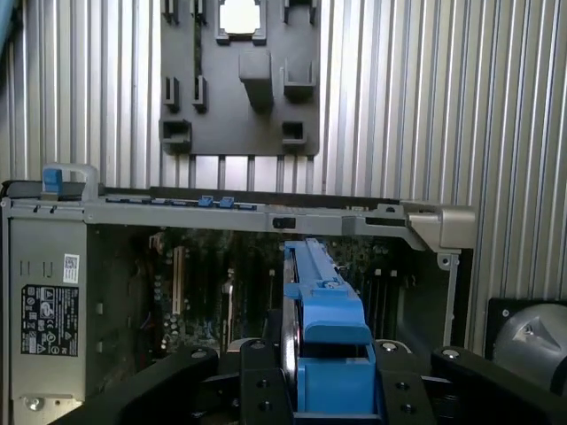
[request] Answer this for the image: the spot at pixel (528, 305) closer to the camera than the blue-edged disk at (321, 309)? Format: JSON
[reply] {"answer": false}
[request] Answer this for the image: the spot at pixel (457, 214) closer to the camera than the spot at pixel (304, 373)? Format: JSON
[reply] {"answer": false}
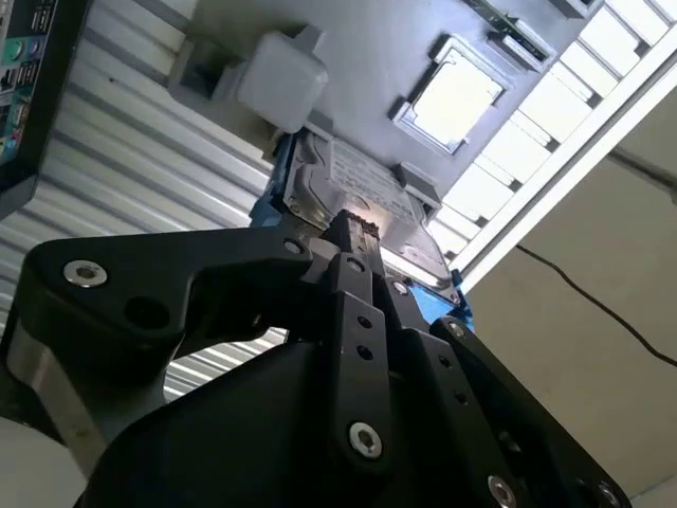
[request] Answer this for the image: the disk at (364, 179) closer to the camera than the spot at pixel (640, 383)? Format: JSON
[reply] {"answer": true}
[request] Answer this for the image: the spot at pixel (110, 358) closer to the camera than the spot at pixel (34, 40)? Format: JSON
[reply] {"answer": true}
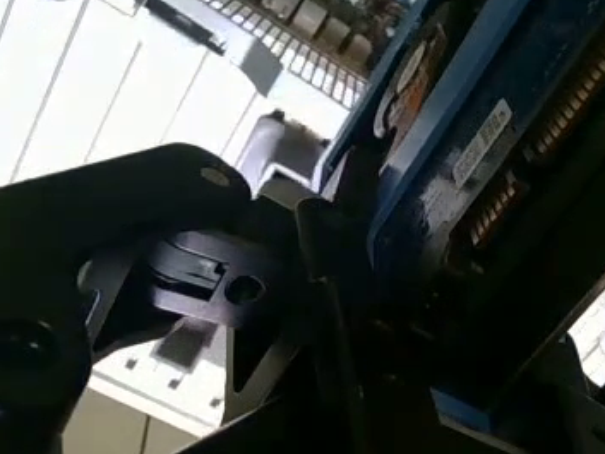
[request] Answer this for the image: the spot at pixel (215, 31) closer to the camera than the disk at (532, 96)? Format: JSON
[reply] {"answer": false}
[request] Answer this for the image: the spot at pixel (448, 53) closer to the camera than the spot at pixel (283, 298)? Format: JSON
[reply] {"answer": false}
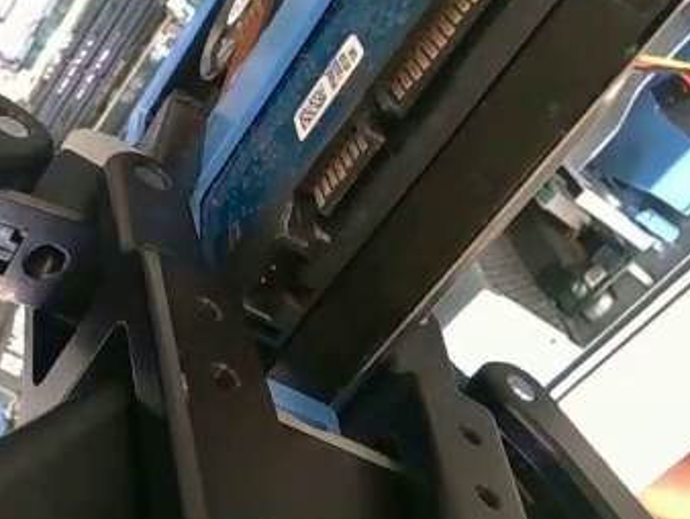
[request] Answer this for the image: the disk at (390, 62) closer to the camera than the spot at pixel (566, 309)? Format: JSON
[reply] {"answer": true}
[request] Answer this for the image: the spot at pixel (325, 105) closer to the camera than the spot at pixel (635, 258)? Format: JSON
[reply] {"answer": true}
